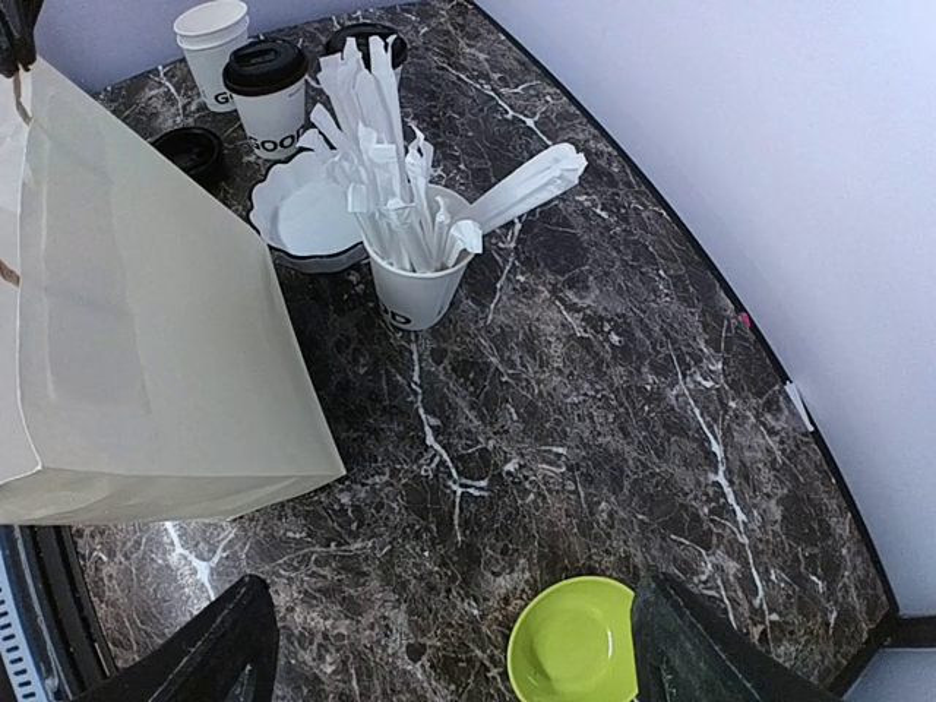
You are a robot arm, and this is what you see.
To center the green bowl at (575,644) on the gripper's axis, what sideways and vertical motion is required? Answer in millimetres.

Go 93 millimetres to the right and 262 millimetres down.

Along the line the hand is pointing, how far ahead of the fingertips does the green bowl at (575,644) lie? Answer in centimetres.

14.4 centimetres forward.

